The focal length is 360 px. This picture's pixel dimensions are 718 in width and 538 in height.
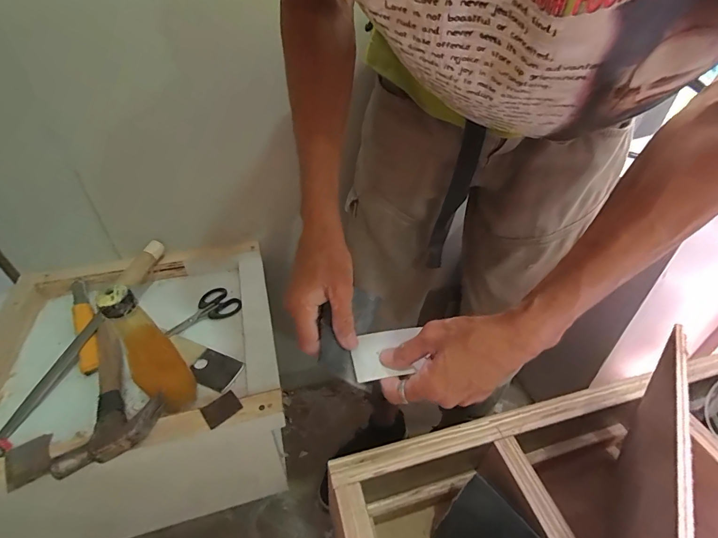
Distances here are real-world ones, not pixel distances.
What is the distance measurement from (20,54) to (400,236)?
502 millimetres

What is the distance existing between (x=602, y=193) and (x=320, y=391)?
81.4cm

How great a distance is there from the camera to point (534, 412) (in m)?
0.57

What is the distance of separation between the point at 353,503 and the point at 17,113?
0.65 m

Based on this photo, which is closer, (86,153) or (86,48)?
(86,48)

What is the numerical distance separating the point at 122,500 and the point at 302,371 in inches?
20.51

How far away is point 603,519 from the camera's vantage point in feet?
1.82

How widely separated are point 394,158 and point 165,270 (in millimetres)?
434

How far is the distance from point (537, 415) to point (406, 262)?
0.32 metres

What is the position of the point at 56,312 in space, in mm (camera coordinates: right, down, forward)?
(-460, 66, 548)

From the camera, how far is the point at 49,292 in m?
0.57

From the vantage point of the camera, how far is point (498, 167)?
0.46m

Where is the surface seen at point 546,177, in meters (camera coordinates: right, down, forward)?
(0.206, -0.101, 0.395)

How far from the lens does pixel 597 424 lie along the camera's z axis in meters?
0.65

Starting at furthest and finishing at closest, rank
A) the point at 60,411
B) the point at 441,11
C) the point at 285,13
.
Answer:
the point at 60,411, the point at 285,13, the point at 441,11

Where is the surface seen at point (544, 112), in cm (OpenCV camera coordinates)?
(12.4, -10.5, 24.1)

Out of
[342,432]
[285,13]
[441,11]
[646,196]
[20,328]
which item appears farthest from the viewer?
[342,432]

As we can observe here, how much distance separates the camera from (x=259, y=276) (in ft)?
2.03

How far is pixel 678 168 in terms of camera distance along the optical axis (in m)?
0.26

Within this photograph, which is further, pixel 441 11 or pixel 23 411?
pixel 23 411

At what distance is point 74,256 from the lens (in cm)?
61.8

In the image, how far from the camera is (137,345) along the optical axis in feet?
1.21

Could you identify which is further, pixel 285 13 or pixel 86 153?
pixel 86 153
